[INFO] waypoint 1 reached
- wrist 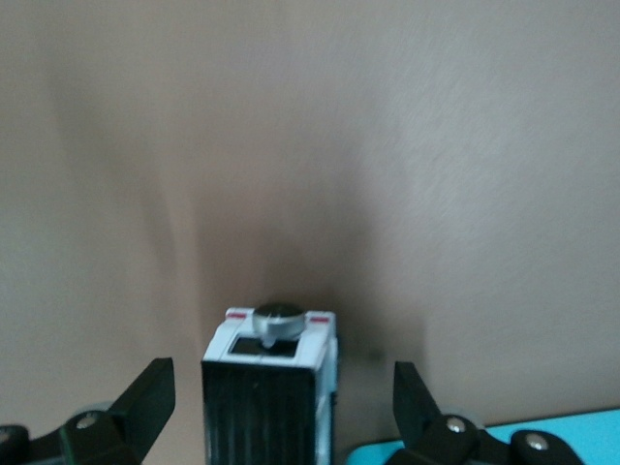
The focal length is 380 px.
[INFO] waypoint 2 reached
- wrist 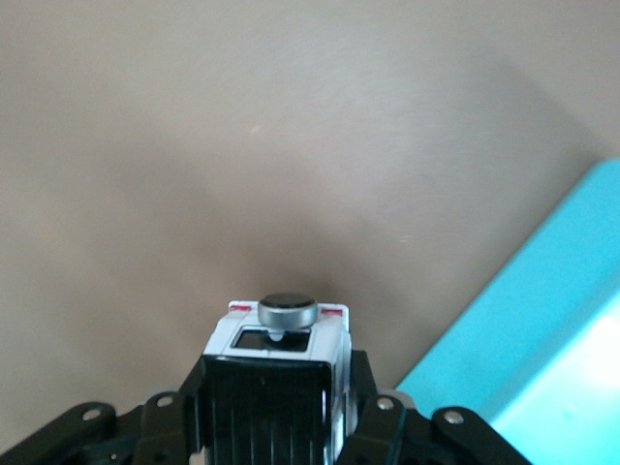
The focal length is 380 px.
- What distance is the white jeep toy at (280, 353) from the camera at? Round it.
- Around 12 cm.
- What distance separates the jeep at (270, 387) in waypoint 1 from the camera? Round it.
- Around 12 cm.
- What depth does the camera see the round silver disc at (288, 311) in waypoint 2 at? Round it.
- Around 13 cm.
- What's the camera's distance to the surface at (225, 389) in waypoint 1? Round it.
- Around 13 cm.
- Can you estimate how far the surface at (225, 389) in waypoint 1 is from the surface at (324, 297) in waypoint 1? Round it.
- Around 6 cm.
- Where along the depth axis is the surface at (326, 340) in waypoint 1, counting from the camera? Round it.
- Around 14 cm.
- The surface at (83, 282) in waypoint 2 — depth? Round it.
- Around 26 cm.
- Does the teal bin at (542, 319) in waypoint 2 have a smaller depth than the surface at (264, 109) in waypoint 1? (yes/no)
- No.
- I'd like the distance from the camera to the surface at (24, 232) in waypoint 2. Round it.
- Around 26 cm.
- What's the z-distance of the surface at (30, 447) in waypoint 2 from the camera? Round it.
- Around 9 cm.
